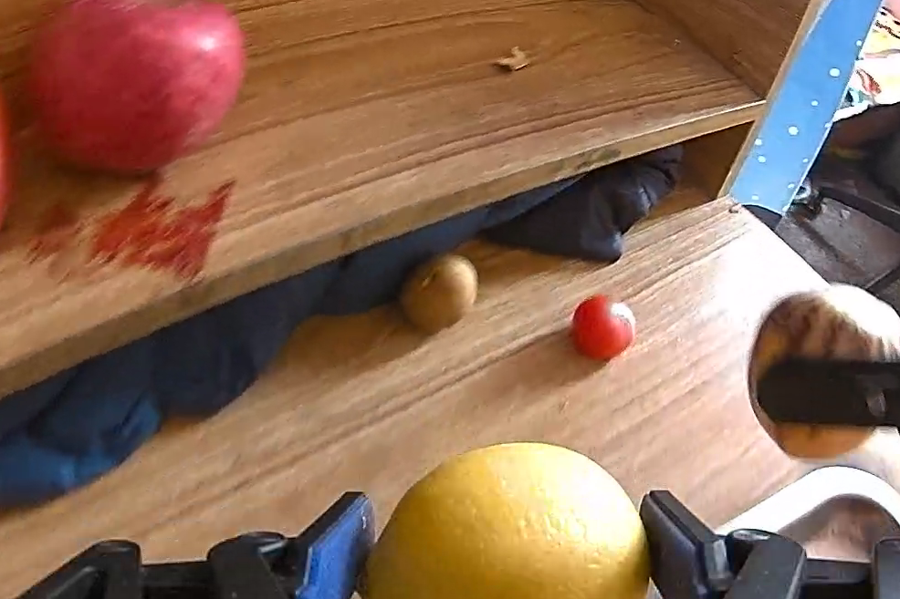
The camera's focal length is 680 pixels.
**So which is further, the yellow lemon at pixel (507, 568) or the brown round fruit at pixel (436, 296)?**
The brown round fruit.

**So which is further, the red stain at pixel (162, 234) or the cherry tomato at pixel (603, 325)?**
The cherry tomato.

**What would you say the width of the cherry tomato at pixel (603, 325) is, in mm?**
Around 25 millimetres.

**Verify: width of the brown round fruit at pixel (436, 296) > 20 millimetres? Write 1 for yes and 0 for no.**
1

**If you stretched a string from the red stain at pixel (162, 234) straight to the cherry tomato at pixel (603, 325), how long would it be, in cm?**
Around 16.3 centimetres.

